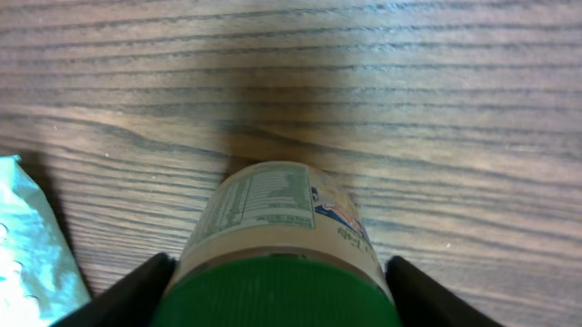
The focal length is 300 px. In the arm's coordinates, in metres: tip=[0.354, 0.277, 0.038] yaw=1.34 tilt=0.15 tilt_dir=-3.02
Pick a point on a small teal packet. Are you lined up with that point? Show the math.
Small teal packet: at (43, 291)
Spot straight below the gripper: (293, 211)
Gap right in the picture ≈ -0.115 m
Gap up in the picture ≈ -0.035 m
Picture right, in the arm's axes = (cos(yaw), sin(yaw)) = (cos(1.34), sin(1.34)) = (0.229, 0.973)
Picture up, in the arm's axes = (-sin(yaw), cos(yaw)) = (-0.973, 0.229)
Move = gap right * picture right + gap up * picture up = -0.115 * (0.229, 0.973) + (-0.035) * (-0.973, 0.229) = (0.008, -0.120) m
Target = tip + move = (0.354, 0.277) + (0.008, -0.120) = (0.362, 0.157) m
Length of the move = sqrt(0.008^2 + (-0.120)^2) = 0.120 m
Lined up (within 0.02 m)? 0.120 >= 0.02, so no
